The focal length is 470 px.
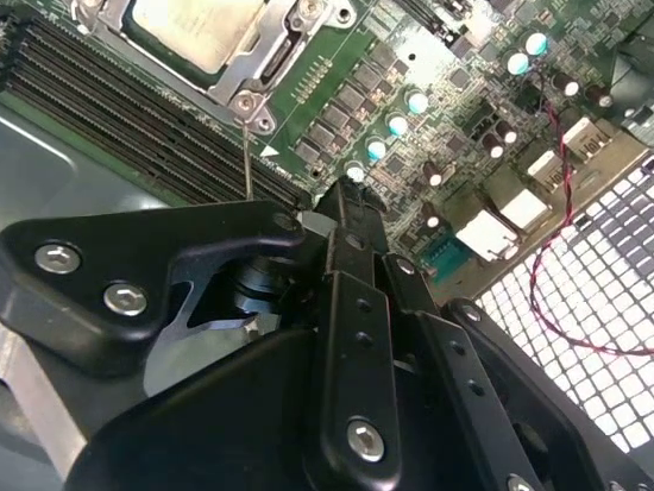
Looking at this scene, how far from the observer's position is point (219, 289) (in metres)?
0.11

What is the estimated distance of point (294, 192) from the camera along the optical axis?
21.8cm

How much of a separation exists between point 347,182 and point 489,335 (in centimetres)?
7.0

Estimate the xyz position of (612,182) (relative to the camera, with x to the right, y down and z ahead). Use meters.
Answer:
(0.110, -0.024, 0.181)

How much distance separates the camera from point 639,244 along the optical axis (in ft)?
0.52

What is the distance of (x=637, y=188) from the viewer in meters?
0.17

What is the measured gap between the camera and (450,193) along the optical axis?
0.734 ft

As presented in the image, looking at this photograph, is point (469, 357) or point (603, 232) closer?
point (469, 357)

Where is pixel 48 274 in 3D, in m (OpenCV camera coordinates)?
(-0.040, 0.004, 0.066)

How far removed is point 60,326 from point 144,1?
0.15 m

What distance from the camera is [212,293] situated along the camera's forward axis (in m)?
0.11

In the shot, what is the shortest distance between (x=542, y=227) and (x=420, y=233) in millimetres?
58

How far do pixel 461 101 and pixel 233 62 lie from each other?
97 mm

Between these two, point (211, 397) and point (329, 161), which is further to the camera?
point (329, 161)

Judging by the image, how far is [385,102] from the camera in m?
0.20

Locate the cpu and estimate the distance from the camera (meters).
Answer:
(195, 4), 0.172 meters

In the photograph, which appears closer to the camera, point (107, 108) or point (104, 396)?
point (104, 396)

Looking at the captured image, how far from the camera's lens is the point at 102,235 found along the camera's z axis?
79 millimetres
